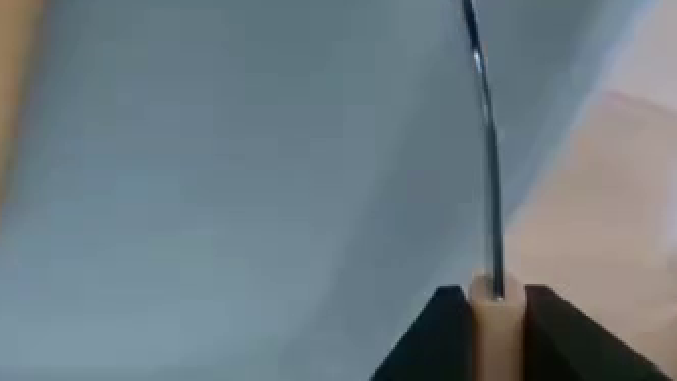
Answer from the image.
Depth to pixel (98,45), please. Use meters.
Approximately 0.118 m.
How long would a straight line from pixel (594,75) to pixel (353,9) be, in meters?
roughly 0.055 m
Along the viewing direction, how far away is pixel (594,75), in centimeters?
That's 13.6 cm.
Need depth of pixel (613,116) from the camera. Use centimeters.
14.6 cm or so.
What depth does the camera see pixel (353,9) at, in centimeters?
About 12.1 cm.
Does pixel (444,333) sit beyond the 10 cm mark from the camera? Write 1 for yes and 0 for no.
0
